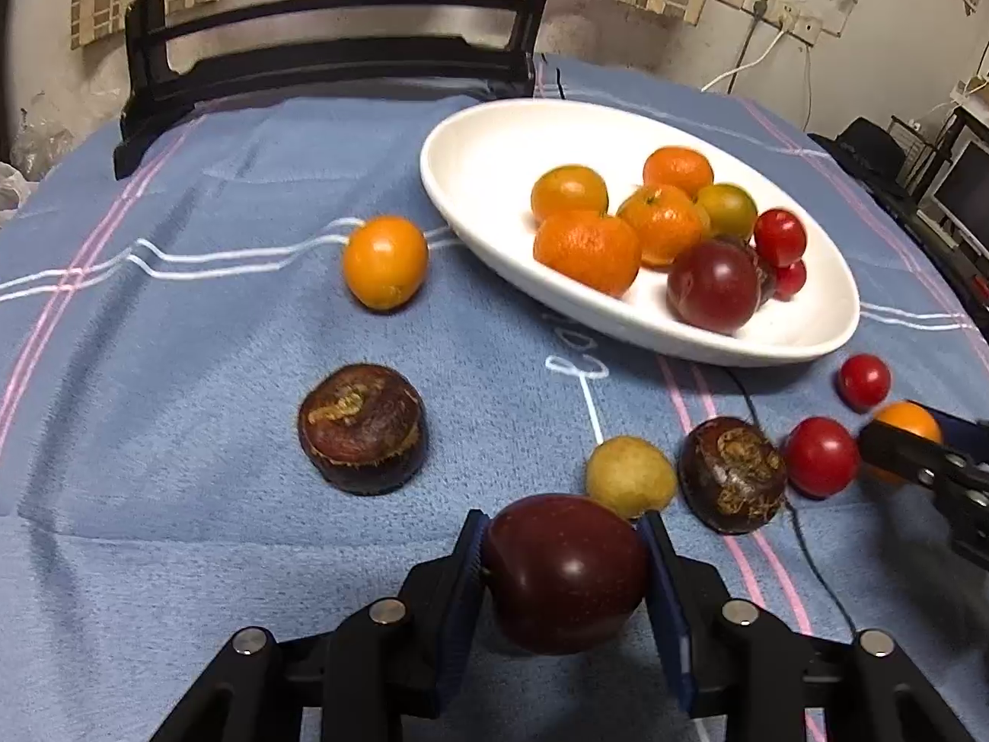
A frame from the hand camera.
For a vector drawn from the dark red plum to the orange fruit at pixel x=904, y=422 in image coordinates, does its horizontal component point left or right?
right
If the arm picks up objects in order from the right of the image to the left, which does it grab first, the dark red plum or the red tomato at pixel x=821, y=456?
the red tomato
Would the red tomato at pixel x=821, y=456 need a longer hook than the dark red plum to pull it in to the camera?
yes
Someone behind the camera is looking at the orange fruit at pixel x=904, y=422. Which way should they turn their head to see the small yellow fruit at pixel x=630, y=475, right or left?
left
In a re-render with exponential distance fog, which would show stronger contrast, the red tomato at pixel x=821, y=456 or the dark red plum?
the dark red plum
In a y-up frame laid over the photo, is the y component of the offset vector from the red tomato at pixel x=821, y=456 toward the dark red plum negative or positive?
negative
